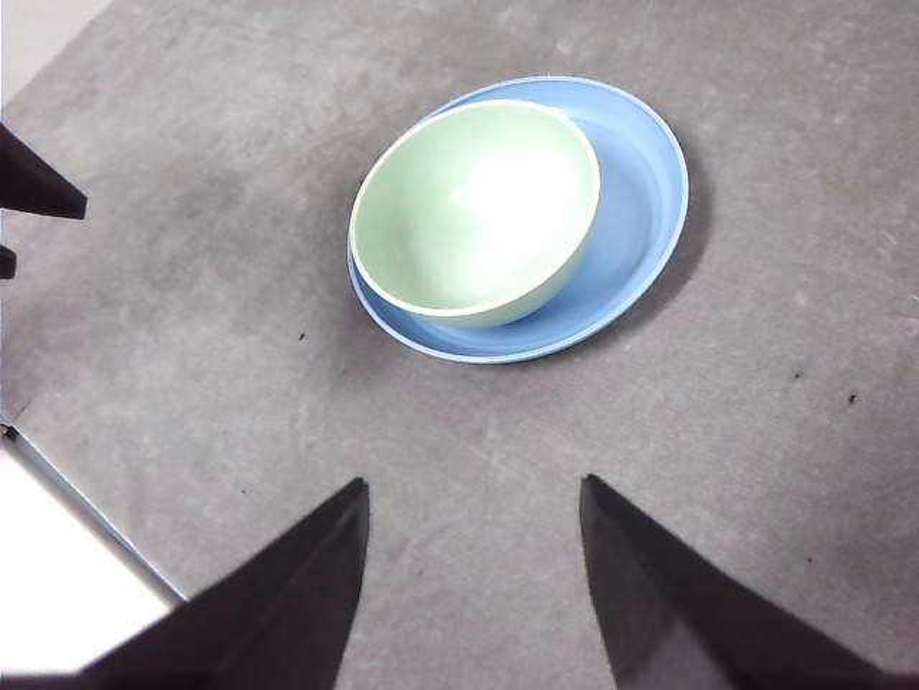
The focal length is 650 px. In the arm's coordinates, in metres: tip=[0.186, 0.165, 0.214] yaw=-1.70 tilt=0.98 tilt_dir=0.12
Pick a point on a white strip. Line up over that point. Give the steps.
White strip: pixel (59, 575)
Where the gripper would land: (623, 640)
Error right in the picture ≈ -0.314 m
Error up in the picture ≈ 0.044 m
Picture right, in the arm's axes = (cos(yaw), sin(yaw)) = (cos(-1.70), sin(-1.70)) = (-0.129, -0.992)
Picture up, in the arm's axes = (-sin(yaw), cos(yaw)) = (0.992, -0.129)
Move = error right × picture right + error up × picture up = -0.314 × (-0.129, -0.992) + 0.044 × (0.992, -0.129) = (0.084, 0.306) m
New position = tip + move = (0.186, 0.165) + (0.084, 0.306) = (0.270, 0.471) m
Length of the move = √(0.084² + 0.306²) = 0.317 m
Lined up already (within 0.02 m)? 0.317 ≥ 0.02, so no
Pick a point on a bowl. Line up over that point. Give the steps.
Bowl: pixel (474, 207)
Where the gripper would land: (623, 640)
Error right in the picture ≈ -0.056 m
Error up in the picture ≈ 0.240 m
Picture right, in the arm's axes = (cos(yaw), sin(yaw)) = (cos(-1.70), sin(-1.70)) = (-0.129, -0.992)
Picture up, in the arm's axes = (-sin(yaw), cos(yaw)) = (0.992, -0.129)
Move = error right × picture right + error up × picture up = -0.056 × (-0.129, -0.992) + 0.240 × (0.992, -0.129) = (0.245, 0.025) m
New position = tip + move = (0.186, 0.165) + (0.245, 0.025) = (0.431, 0.190) m
Length of the move = √(0.245² + 0.025²) = 0.246 m
Lined up already (within 0.02 m)? 0.246 ≥ 0.02, so no
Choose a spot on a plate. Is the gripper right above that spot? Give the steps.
Plate: pixel (646, 187)
Where the gripper would land: (623, 640)
Error right in the picture ≈ 0.045 m
Error up in the picture ≈ 0.235 m
Picture right, in the arm's axes = (cos(yaw), sin(yaw)) = (cos(-1.70), sin(-1.70)) = (-0.129, -0.992)
Picture up, in the arm's axes = (-sin(yaw), cos(yaw)) = (0.992, -0.129)
Move = error right × picture right + error up × picture up = 0.045 × (-0.129, -0.992) + 0.235 × (0.992, -0.129) = (0.227, -0.075) m
New position = tip + move = (0.186, 0.165) + (0.227, -0.075) = (0.413, 0.090) m
Length of the move = √(0.227² + (-0.075)²) = 0.239 m
Lined up (within 0.02 m)? 0.239 ≥ 0.02, so no
